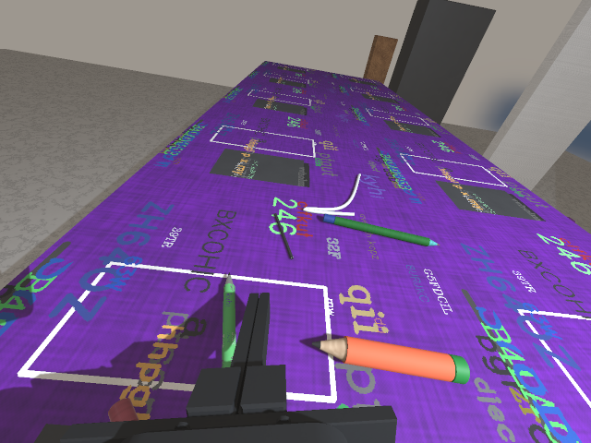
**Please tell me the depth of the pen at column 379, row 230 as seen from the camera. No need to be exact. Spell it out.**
Twelve inches

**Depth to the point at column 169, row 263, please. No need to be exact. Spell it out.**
Nine inches

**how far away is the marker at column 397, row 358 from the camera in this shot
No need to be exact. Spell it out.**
Seven inches

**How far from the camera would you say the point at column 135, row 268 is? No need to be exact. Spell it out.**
Nine inches

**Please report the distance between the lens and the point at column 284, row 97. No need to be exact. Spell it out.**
Thirty-one inches

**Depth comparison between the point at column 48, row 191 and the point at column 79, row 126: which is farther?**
The point at column 79, row 126

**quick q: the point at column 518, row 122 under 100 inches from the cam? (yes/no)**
Yes

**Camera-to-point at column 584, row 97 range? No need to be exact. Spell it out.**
Sixty-two inches

